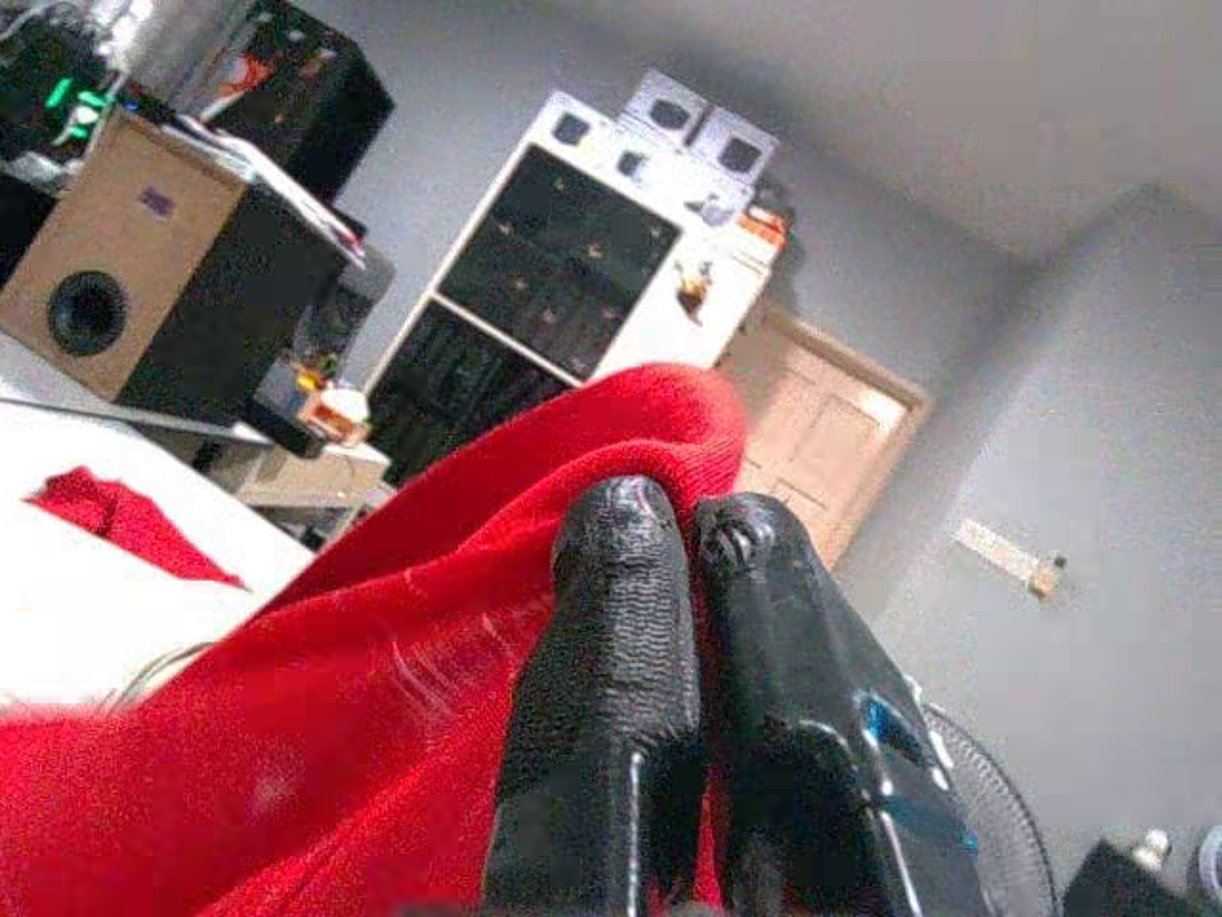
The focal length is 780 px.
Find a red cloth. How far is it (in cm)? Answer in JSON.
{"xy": [104, 507], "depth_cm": 63.0}
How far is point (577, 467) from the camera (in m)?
0.10
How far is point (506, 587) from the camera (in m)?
0.11
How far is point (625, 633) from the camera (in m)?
0.07
